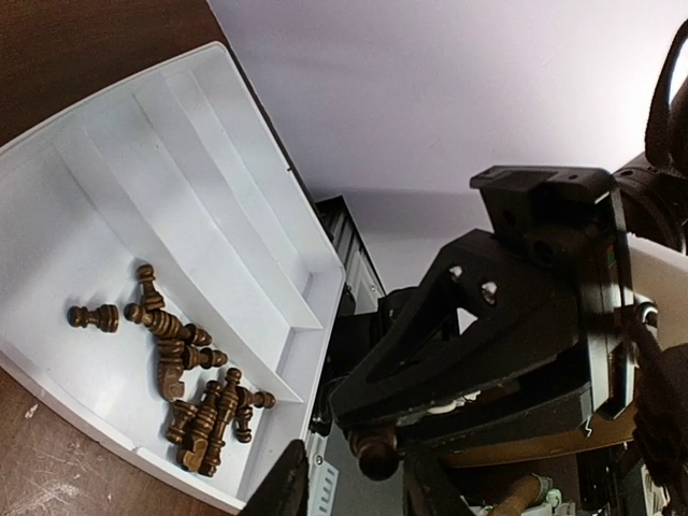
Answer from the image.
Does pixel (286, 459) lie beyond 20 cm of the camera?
No.
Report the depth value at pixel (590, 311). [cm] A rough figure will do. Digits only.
9
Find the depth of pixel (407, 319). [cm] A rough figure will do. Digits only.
13
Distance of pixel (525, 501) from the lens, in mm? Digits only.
748
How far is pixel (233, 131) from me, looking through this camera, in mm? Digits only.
300
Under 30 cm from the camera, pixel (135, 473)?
Yes.
